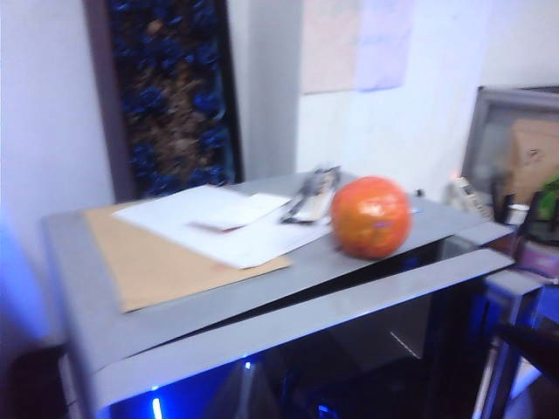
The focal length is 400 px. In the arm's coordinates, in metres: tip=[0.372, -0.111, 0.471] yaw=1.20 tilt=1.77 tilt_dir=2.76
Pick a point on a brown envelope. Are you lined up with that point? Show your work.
Brown envelope: at (167, 266)
Where the gripper would land if it went straight down: below the image
Offset right in the image ≈ -0.100 m
Offset up in the image ≈ 0.237 m
Image right, in the arm's axes = (cos(yaw), sin(yaw)) = (cos(1.20), sin(1.20)) = (0.362, 0.932)
Image up, in the arm's axes = (-sin(yaw), cos(yaw)) = (-0.932, 0.362)
Move = offset right × image right + offset up × image up = -0.100 × (0.362, 0.932) + 0.237 × (-0.932, 0.362) = (-0.257, -0.007) m
New position = tip + move = (0.372, -0.111) + (-0.257, -0.007) = (0.115, -0.118) m
Length of the move = √((-0.257)² + (-0.007)²) = 0.257 m
Lined up (within 0.02 m)? 0.257 ≥ 0.02, so no
